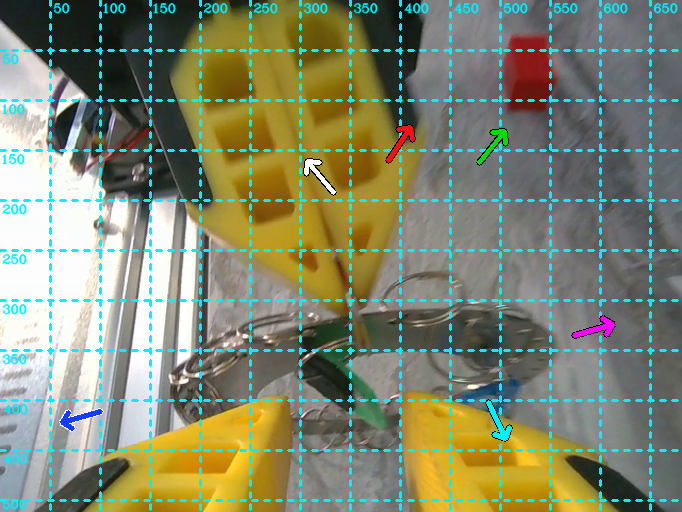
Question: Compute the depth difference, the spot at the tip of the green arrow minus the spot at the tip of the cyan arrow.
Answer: 10.1in

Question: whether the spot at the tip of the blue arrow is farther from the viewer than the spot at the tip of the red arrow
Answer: Yes

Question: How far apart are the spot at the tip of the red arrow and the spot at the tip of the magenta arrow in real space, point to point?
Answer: 8.6in

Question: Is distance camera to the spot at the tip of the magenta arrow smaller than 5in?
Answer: No

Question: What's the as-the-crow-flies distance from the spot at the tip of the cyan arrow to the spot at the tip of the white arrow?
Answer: 2.5in

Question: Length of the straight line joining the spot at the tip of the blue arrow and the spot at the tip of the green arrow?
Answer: 14.2in

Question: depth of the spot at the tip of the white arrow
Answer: 3.3in

